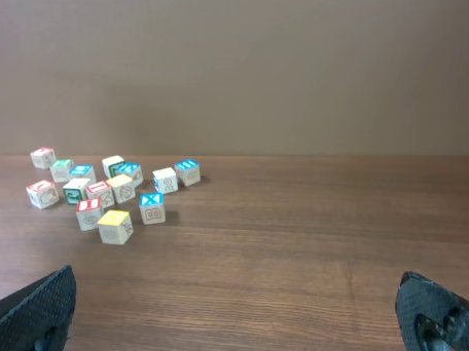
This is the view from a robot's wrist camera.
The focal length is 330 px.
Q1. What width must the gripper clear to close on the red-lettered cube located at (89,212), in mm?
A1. 32 mm

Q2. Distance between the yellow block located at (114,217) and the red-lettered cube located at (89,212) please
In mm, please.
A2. 47 mm

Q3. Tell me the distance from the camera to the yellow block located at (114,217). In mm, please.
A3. 410 mm

